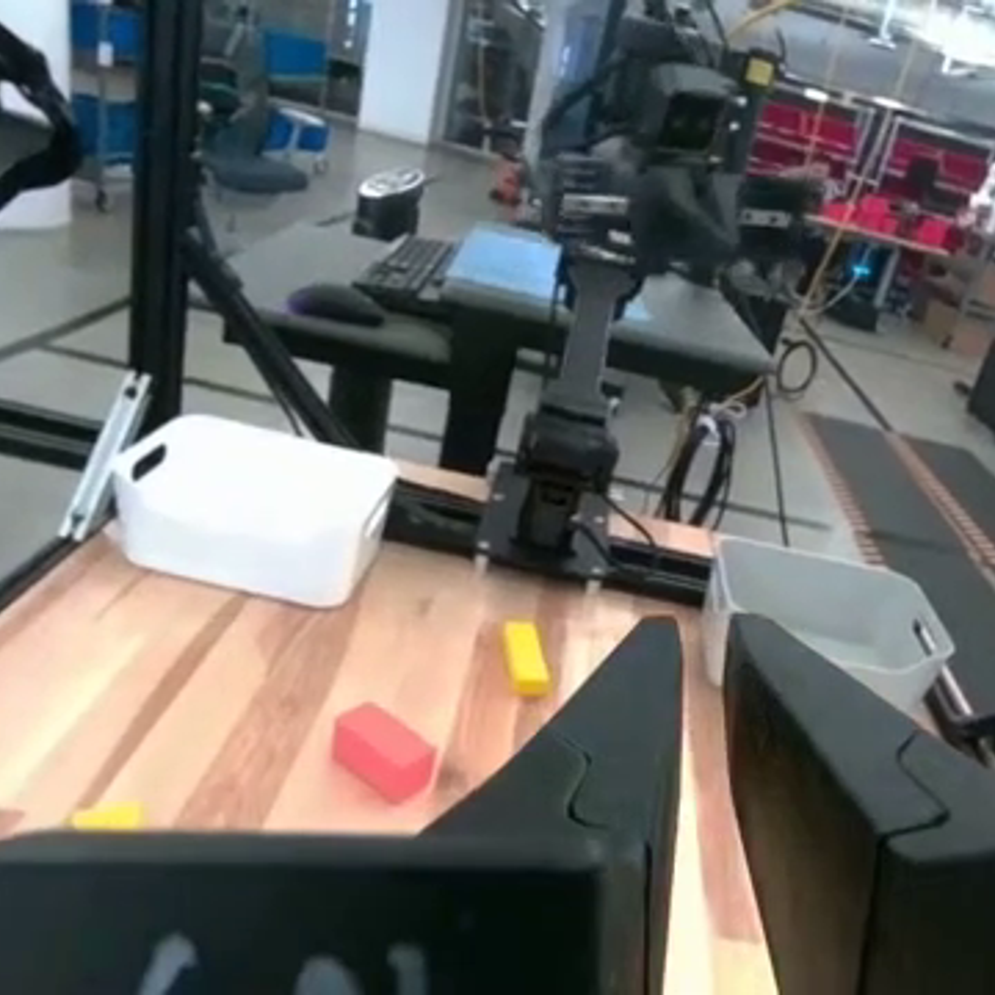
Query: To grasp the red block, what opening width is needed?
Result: The red block has a width of 39mm.
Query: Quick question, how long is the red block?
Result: The estimated length of the red block is 68mm.
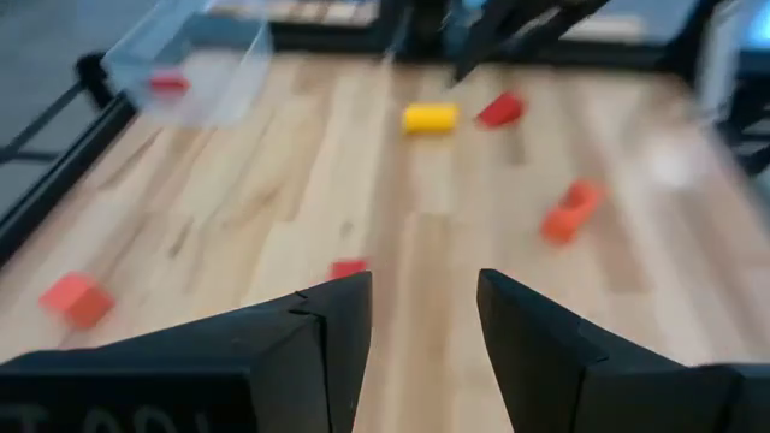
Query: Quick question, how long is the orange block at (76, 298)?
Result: The estimated length of the orange block at (76, 298) is 43mm.
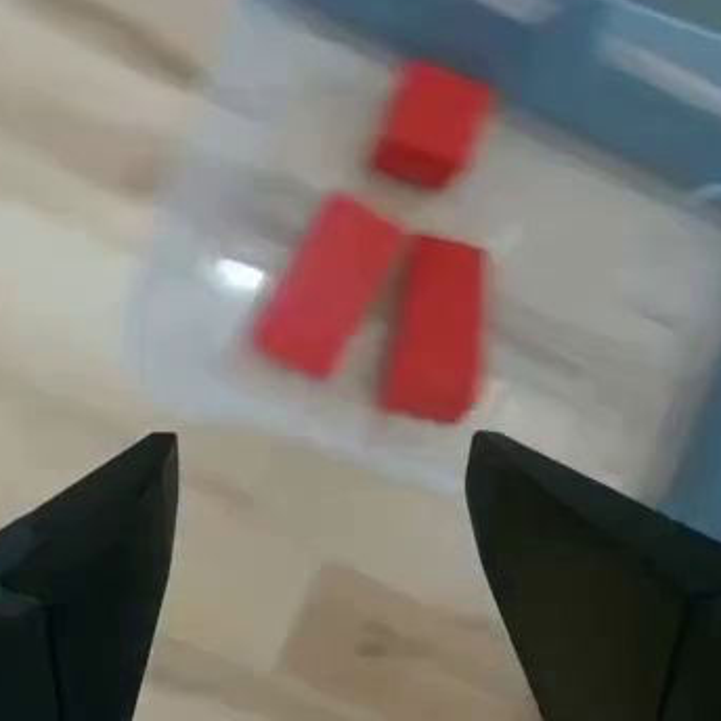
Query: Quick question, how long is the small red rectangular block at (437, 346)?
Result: The estimated length of the small red rectangular block at (437, 346) is 62mm.
